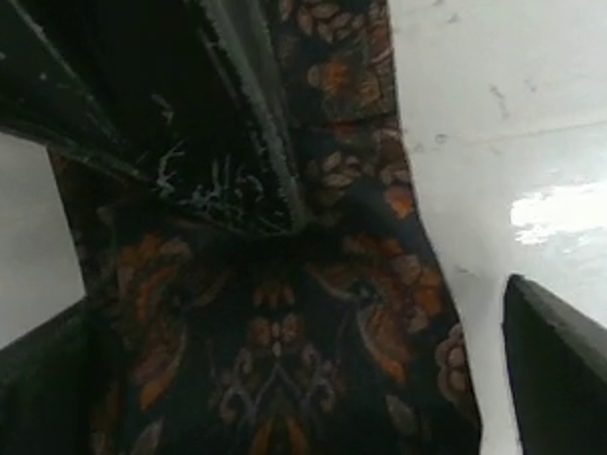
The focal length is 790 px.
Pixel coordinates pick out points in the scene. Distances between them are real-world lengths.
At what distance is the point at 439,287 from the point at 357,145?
3.0 centimetres

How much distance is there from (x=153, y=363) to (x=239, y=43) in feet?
0.169

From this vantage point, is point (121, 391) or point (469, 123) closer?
point (121, 391)

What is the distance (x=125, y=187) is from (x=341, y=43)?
0.046 m

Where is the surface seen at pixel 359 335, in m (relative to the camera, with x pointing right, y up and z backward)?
(0.009, -0.017, -0.124)

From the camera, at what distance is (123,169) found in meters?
0.126

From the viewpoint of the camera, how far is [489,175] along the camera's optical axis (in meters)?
0.155

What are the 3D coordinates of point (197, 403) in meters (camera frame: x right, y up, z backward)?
(-0.016, -0.026, -0.119)

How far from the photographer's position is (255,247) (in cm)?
13.3

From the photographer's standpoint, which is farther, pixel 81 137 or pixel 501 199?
pixel 501 199

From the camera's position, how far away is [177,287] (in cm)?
13.0

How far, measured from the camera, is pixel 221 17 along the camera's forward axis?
0.097 metres

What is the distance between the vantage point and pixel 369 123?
0.143 meters

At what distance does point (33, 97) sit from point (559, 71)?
9.6cm

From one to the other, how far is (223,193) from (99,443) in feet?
0.141

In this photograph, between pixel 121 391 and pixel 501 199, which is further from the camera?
pixel 501 199

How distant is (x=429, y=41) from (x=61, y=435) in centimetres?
9.5

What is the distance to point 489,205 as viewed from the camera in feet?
0.514

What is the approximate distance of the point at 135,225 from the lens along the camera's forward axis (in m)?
0.136

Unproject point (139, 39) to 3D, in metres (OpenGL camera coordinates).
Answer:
(-0.022, 0.025, -0.105)

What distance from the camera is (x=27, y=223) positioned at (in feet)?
0.532
